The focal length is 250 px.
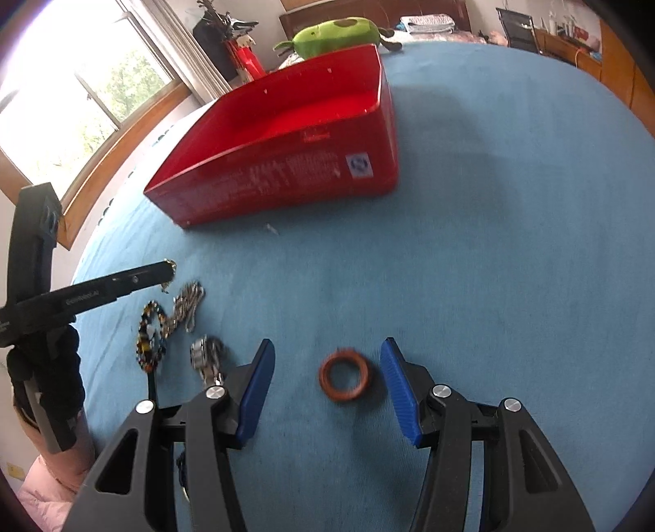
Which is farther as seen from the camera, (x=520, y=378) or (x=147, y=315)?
(x=147, y=315)

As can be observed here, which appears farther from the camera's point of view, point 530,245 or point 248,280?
point 248,280

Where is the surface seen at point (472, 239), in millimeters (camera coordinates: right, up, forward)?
(88, 24, 133)

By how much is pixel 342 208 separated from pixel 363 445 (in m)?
0.15

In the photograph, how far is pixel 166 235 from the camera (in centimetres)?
25.6

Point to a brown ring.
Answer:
[345, 378]

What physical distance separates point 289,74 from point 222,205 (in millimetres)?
225

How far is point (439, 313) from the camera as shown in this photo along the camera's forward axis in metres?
0.12

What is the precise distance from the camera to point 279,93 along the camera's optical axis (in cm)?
28.4

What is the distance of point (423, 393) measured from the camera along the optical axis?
0.07 metres

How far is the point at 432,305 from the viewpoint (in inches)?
4.94

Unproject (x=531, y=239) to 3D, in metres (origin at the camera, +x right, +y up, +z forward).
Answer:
(0.127, 0.025, 0.117)

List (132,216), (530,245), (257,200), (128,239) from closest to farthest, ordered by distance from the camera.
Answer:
(530,245), (257,200), (128,239), (132,216)

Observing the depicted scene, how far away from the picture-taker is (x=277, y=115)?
0.31 metres

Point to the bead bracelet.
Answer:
(151, 335)

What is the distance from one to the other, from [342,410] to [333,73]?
365mm

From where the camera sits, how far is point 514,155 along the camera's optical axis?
147 mm

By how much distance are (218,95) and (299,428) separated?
85.70 inches

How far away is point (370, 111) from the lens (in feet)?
0.38
